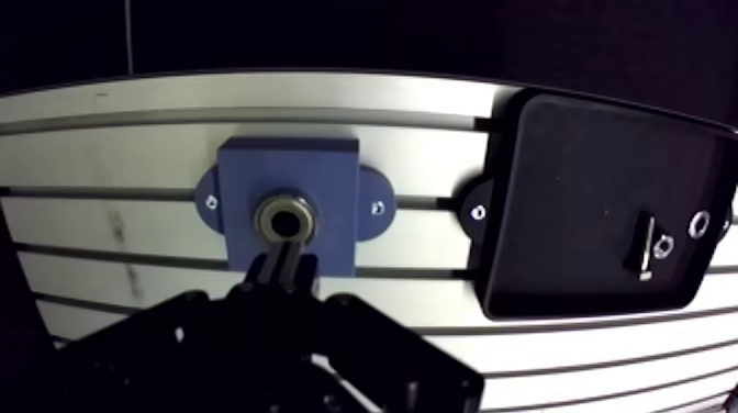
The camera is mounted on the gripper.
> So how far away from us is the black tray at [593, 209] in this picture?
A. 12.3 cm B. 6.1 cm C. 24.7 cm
C
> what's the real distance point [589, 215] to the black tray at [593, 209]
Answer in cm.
0.5 cm
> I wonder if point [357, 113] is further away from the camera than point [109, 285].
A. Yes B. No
B
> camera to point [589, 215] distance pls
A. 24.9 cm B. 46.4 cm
A
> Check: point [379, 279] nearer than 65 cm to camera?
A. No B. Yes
B
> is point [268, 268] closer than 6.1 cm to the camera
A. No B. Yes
A
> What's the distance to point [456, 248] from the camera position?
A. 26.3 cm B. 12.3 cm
A
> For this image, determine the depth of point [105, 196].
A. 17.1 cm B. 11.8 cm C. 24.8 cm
C
